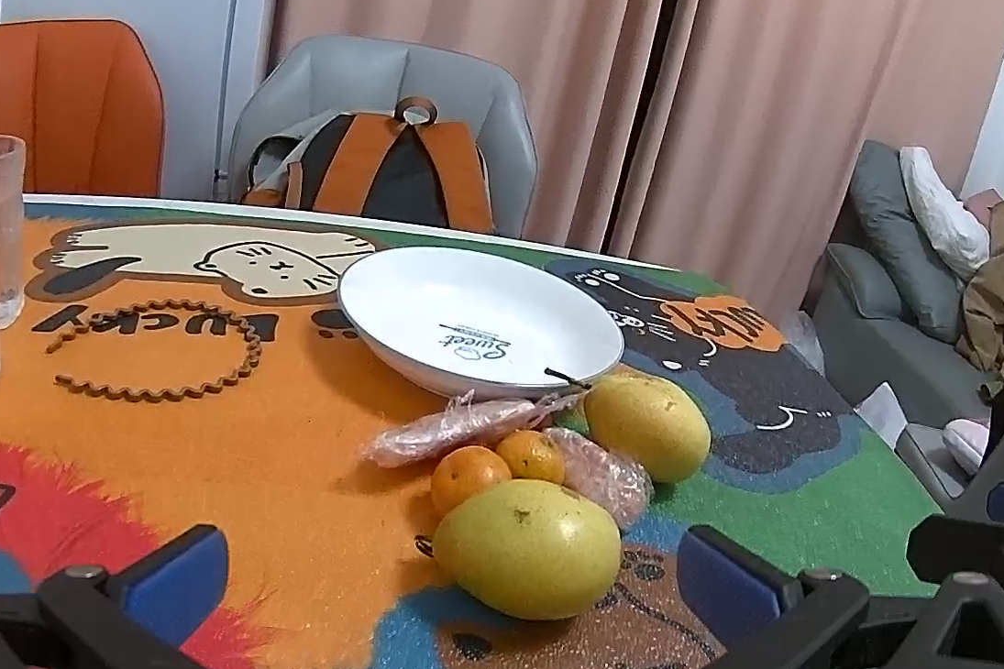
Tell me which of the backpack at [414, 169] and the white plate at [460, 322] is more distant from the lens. the backpack
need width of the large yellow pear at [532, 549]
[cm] 7.8 cm
